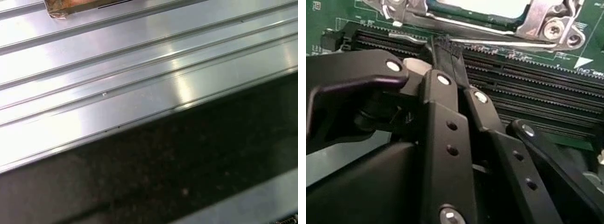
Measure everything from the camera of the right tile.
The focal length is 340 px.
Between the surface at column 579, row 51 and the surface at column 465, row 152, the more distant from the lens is the surface at column 579, row 51.
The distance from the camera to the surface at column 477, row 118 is 4.6 in.
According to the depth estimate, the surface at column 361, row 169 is 3.0 in from the camera.
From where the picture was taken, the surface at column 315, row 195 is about 2.6 in away.
